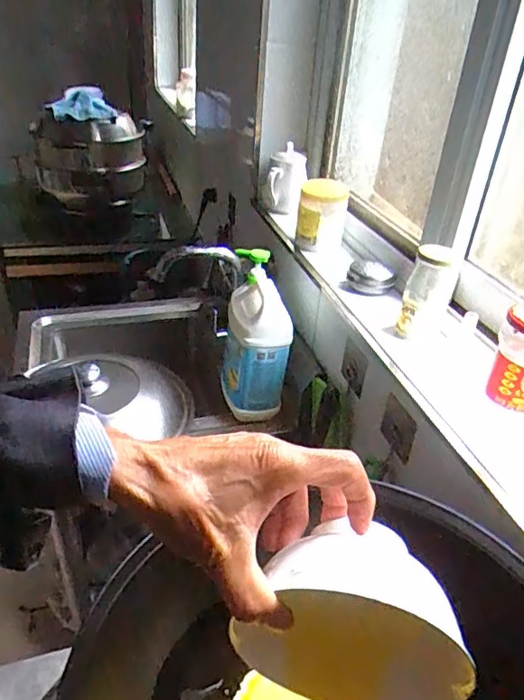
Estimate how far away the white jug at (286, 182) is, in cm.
111.0
